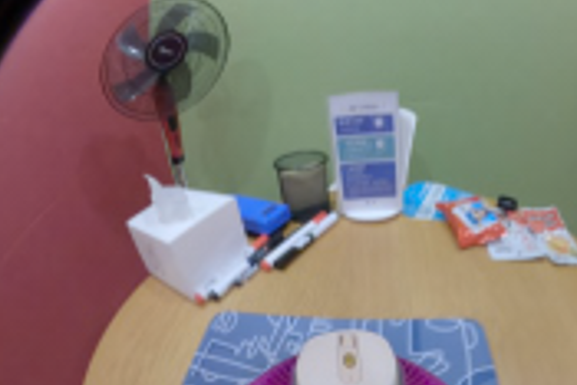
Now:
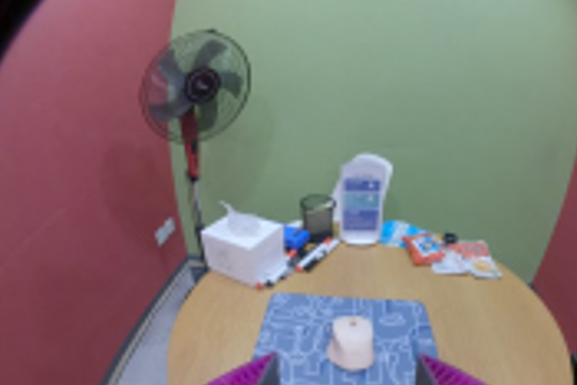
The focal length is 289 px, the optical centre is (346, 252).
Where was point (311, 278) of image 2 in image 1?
[284, 280]
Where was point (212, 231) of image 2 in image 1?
[139, 221]
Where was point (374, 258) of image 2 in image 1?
[393, 239]
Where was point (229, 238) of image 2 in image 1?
[151, 229]
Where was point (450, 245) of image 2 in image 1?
[509, 213]
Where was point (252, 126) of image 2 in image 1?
[245, 94]
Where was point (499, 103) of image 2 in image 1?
[533, 46]
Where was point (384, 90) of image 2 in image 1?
[396, 34]
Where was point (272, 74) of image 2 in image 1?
[260, 32]
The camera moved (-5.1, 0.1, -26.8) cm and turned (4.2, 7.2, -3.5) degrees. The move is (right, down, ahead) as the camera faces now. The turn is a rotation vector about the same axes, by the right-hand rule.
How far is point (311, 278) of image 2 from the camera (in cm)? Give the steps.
Same point in image 1: (284, 280)
Lens distortion: small
Corrected for the turn = (284, 280) rotated by (-4.2, -7.2, 3.5) degrees = (242, 298)
Disparity in x = 242 - 311 = -69 px
Pixels from centre = 242 - 346 = -104 px
Depth = (focal length * move right - pixels from centre * move ahead) / disparity = (289 * (-5.1) - (-104) * (-26.8)) / (-69) = (-1473.9 - 2787.2) / (-69) = -4261.1 / (-69) = 61.8 cm
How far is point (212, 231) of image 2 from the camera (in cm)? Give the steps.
Same point in image 1: (139, 221)
Lens distortion: too large to triangulate
Depth by eye: about 56.2 cm
